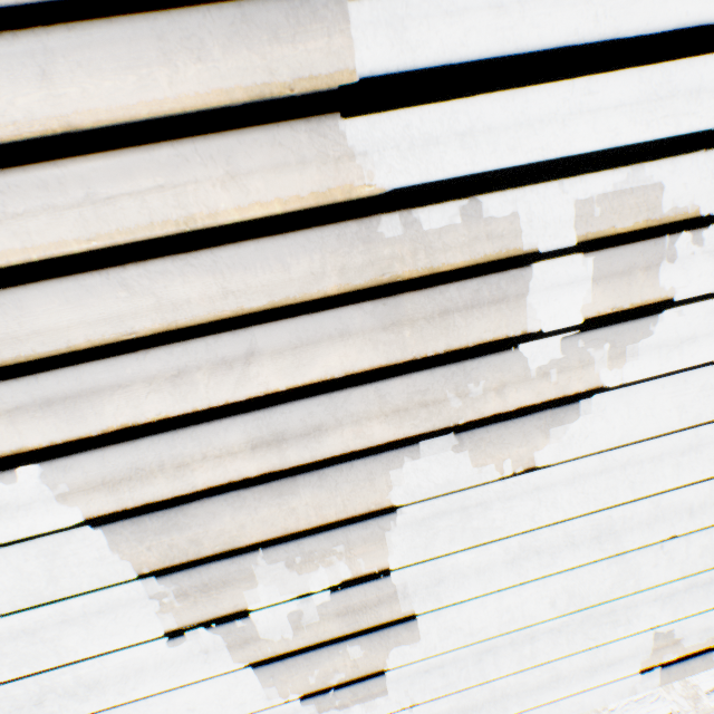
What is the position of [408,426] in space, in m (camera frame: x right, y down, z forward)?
(0.16, 0.21, 1.09)

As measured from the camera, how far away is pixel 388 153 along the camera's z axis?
88cm

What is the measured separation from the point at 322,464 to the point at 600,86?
126 centimetres

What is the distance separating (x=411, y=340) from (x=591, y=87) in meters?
0.79

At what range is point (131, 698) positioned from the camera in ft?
3.95

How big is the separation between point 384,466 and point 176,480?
608 mm

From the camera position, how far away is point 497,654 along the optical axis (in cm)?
141

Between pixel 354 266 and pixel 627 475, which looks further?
pixel 627 475

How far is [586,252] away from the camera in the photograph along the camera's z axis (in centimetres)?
103

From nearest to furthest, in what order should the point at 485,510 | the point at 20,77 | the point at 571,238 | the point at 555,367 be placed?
1. the point at 20,77
2. the point at 571,238
3. the point at 555,367
4. the point at 485,510

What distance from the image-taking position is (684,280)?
1.10 metres

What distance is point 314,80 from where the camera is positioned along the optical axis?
2.68ft

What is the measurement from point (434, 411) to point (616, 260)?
27.2 inches

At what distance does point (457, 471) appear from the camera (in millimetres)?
1158

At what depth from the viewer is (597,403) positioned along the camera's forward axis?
1.17 meters

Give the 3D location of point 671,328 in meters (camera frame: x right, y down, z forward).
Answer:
(1.00, -0.09, 1.13)

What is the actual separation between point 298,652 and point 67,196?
154 centimetres

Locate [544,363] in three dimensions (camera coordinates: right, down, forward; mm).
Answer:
(580, 19, 1101)

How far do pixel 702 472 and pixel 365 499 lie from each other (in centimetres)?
126

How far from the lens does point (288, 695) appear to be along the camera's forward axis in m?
1.31

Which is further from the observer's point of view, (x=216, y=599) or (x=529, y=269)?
(x=216, y=599)

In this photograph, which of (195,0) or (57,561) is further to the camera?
(57,561)

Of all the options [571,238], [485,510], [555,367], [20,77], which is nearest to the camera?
[20,77]
